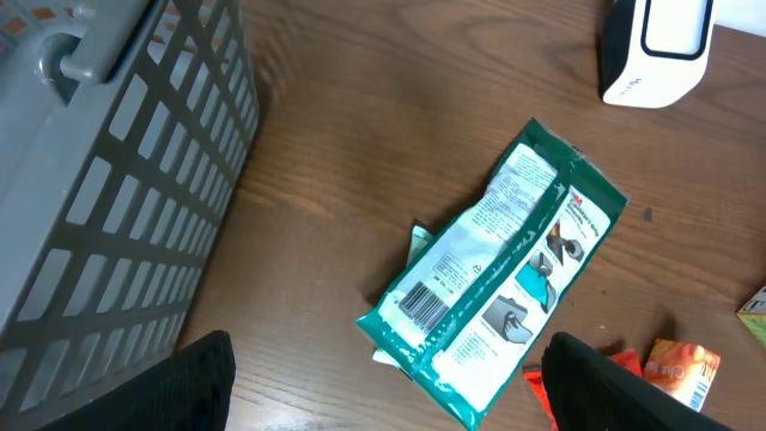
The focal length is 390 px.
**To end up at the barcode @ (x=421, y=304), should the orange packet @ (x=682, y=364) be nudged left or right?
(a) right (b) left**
(b) left

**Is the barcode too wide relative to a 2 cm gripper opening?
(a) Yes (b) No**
(a) Yes

